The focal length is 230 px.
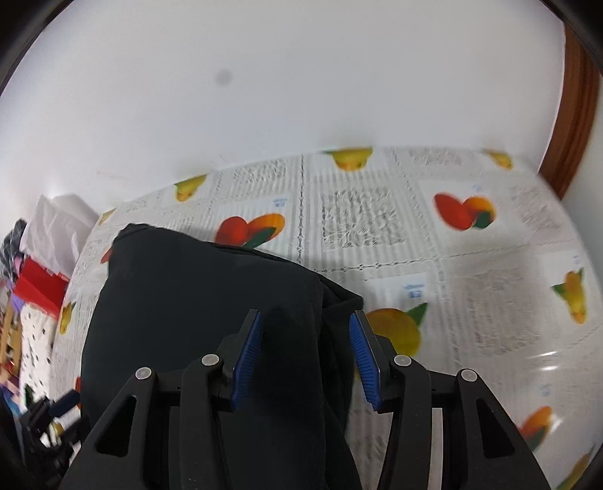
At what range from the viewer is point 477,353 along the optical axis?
0.452 feet

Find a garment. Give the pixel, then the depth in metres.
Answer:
(196, 302), 0.158 metres

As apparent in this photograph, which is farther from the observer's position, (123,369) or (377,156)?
(377,156)

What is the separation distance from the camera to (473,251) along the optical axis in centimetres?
18.5

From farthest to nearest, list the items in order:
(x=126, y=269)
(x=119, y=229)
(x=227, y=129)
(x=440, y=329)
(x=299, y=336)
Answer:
(x=119, y=229)
(x=227, y=129)
(x=126, y=269)
(x=440, y=329)
(x=299, y=336)

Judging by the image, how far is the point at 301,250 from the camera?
0.22 m

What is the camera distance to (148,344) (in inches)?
5.67

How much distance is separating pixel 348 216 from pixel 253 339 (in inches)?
6.61

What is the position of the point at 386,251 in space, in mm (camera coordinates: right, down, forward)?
(73, -6, 204)

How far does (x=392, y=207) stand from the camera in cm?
22.9

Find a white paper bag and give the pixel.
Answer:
(57, 219)

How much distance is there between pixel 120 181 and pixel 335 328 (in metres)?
0.46

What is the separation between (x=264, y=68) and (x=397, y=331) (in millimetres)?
310

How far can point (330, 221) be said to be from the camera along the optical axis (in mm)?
235

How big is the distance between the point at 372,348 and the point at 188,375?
71mm

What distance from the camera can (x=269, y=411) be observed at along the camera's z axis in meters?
0.10

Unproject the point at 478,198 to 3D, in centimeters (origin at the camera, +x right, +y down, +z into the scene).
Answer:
(20.4, -7.2, 21.7)

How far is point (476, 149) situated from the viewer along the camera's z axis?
26.8 centimetres

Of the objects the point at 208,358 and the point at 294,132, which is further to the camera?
the point at 294,132
